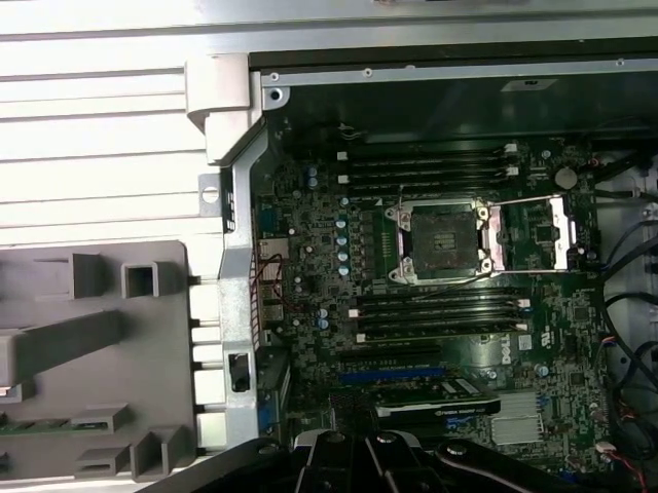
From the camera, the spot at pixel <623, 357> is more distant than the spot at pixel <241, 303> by 16.3 centimeters.
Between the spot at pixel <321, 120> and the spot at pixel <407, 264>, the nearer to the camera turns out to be the spot at pixel <321, 120>.
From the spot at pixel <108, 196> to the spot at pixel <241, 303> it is 24.6 centimeters.
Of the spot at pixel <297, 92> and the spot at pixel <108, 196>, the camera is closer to the spot at pixel <297, 92>.
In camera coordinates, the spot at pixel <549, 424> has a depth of 36.2 centimeters.
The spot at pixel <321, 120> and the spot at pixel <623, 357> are 34.9 centimeters apart.
